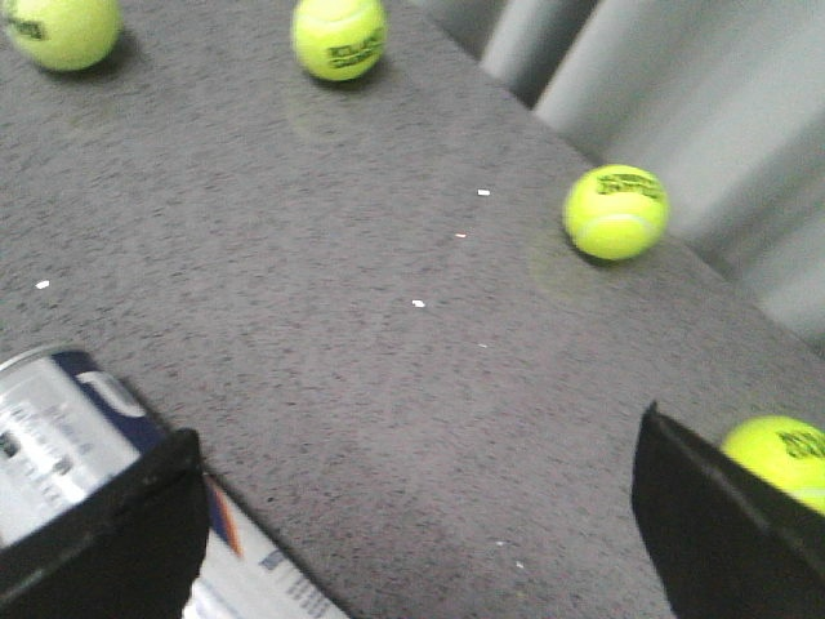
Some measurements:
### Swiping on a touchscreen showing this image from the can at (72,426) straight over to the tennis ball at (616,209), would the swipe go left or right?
right

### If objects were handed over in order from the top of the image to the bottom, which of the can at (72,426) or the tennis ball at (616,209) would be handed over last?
the can

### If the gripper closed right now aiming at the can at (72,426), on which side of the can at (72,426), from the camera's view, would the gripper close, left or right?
right

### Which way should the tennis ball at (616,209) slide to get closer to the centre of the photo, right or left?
left

